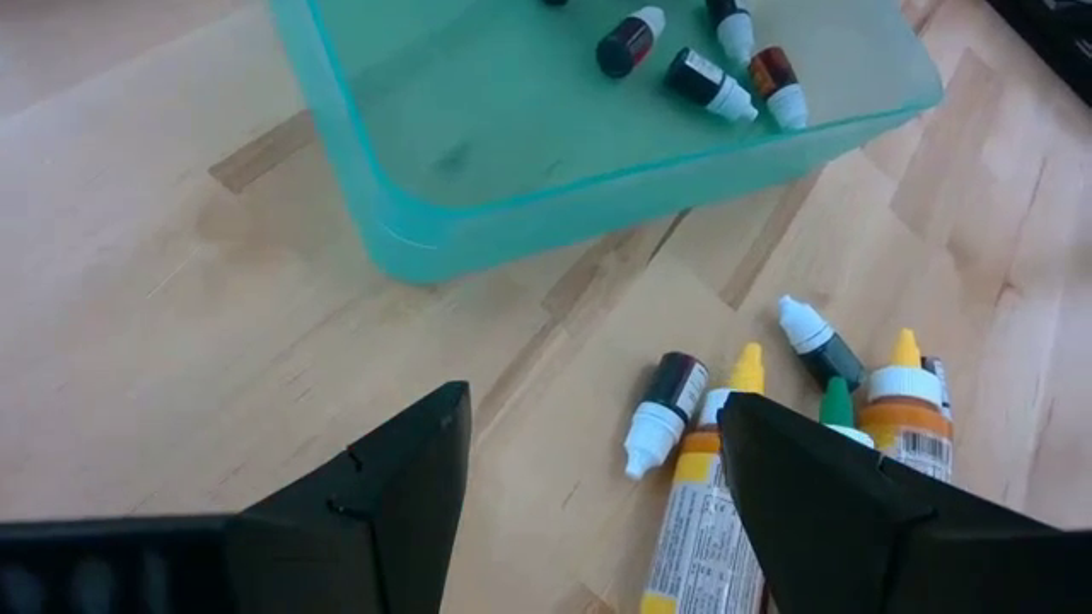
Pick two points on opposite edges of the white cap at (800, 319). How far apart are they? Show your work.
True size ≈ 2.6 cm
Edges: (784, 295), (818, 346)
Size in pixels = √((818 − 784)² + (346 − 295)²) = 61 px
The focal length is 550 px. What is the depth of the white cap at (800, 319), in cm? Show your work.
Depth = focal length × true size ÷ size in pixels = 550 × 2.6 ÷ 61 = 23.4 cm
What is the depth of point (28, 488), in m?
0.139
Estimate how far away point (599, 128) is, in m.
0.245
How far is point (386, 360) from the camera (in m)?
0.181
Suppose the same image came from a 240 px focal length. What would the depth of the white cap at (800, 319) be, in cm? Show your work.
Depth = focal length × true size ÷ size in pixels = 240 × 2.6 ÷ 61 = 10.2 cm
